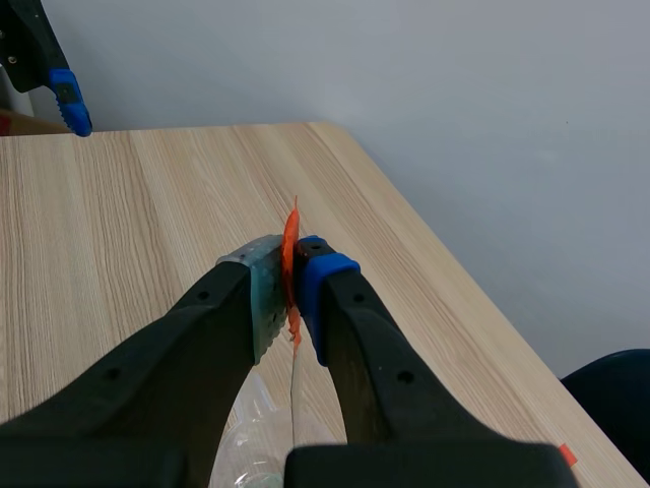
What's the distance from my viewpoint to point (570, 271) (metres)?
0.990 metres

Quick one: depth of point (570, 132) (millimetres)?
738 millimetres

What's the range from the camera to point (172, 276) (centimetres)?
46.5 centimetres

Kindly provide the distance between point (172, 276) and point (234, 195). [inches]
6.5 inches

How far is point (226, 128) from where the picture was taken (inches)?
27.2 inches

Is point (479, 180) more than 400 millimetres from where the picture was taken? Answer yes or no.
yes

